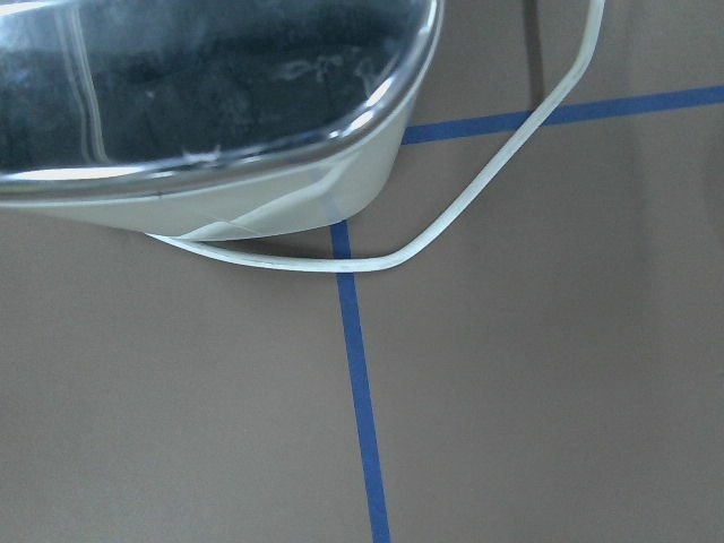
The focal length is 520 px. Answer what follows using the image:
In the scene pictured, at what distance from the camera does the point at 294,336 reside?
30.3 centimetres

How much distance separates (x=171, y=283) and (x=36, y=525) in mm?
162

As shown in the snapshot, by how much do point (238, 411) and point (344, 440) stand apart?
0.209 ft

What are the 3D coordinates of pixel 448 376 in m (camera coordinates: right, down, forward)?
(0.050, 0.059, 0.305)

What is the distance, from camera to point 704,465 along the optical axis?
0.307 meters

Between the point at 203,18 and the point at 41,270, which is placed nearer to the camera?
the point at 203,18

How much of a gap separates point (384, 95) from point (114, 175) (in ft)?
0.215

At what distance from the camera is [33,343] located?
0.302 m

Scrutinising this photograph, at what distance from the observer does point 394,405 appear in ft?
0.999

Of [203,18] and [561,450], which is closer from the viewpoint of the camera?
[203,18]

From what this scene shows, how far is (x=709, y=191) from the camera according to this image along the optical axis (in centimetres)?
30.5

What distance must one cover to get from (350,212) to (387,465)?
148 mm

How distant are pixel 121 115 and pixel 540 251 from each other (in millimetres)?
244

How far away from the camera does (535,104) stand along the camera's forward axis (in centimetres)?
30.3

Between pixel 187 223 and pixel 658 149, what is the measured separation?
0.265 m

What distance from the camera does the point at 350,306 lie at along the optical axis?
303 mm

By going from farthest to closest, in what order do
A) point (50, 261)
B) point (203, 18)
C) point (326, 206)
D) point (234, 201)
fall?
1. point (50, 261)
2. point (326, 206)
3. point (234, 201)
4. point (203, 18)

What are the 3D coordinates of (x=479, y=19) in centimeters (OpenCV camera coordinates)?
(6.7, -14.6, 30.2)

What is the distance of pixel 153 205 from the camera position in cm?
14.3

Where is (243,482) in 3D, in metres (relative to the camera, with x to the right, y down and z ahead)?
(-0.068, 0.121, 0.304)

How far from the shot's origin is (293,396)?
304mm

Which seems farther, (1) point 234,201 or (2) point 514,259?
(2) point 514,259

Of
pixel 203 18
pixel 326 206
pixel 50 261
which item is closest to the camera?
pixel 203 18
